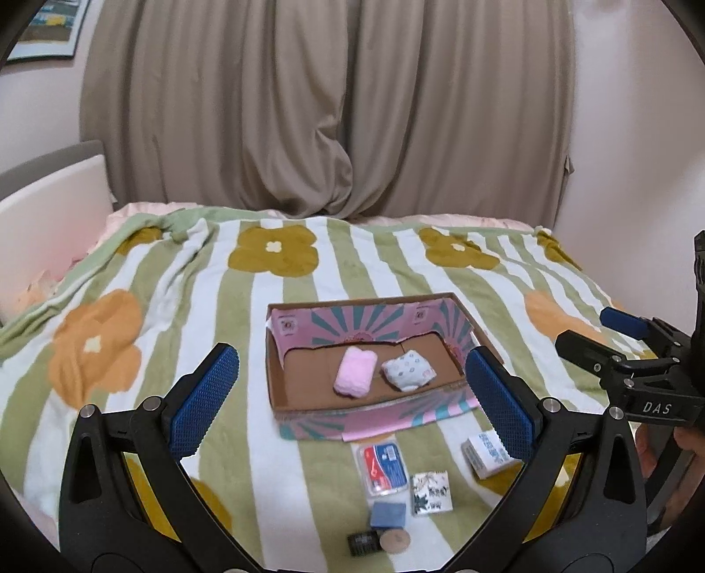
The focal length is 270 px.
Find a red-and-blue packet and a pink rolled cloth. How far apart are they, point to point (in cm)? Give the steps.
Red-and-blue packet: pixel (382, 467), depth ≈ 27.4 cm
Pink rolled cloth: pixel (355, 370), depth ≈ 38.1 cm
Offset in the image plane ≈ 10.7 cm
Depth offset = 38.1 - 27.4 = 10.7 cm
Total distance = √(offset in the image plane² + depth offset²) = √(10.7² + 10.7²) = 15.1 cm
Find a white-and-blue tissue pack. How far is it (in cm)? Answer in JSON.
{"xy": [485, 454], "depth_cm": 26.7}
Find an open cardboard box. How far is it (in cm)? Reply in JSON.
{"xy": [353, 326], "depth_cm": 44.1}
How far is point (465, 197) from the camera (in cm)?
109.3
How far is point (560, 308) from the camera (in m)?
0.600
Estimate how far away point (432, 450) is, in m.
0.312
